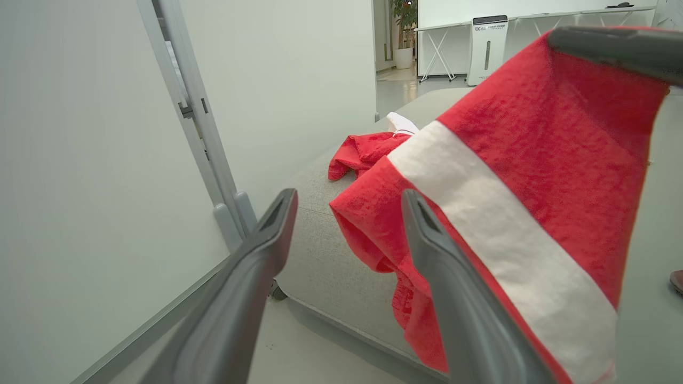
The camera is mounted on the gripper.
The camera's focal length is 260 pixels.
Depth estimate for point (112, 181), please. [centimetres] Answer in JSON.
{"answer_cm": 46.8}
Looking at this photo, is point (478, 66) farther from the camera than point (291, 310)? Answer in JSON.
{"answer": true}
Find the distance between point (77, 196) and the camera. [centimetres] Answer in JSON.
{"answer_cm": 42.4}
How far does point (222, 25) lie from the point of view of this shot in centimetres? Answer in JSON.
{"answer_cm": 59.8}
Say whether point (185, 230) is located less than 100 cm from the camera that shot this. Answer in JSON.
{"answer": true}
